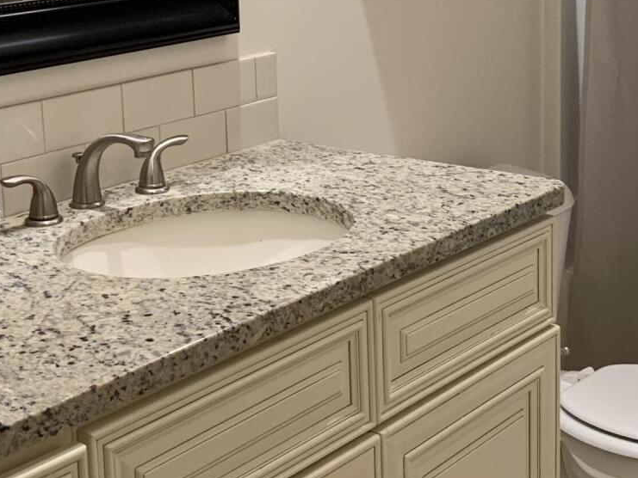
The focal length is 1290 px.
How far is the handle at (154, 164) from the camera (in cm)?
192.6
